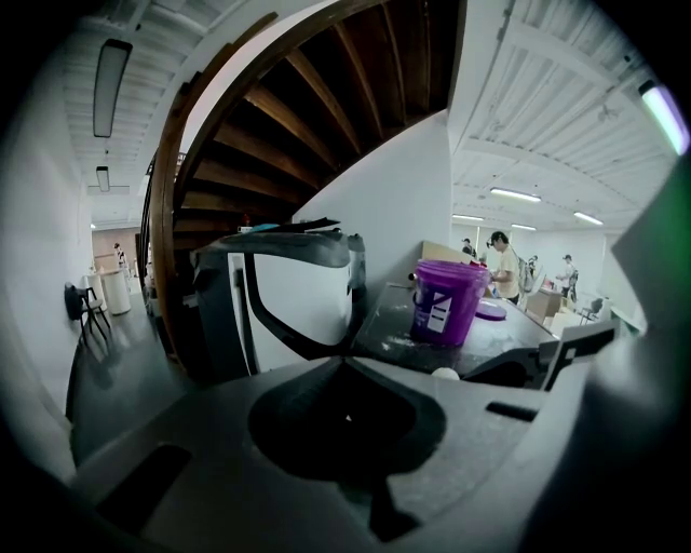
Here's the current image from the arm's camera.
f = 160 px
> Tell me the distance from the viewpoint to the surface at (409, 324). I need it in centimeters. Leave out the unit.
39.2
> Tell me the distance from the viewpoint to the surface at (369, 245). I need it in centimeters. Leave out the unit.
164.1
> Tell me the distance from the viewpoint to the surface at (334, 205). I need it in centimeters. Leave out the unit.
164.6
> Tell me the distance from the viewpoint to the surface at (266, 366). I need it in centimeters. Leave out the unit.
52.8
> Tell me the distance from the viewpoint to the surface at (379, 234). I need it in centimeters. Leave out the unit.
158.7
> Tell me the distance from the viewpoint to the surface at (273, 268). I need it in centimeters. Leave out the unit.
47.2
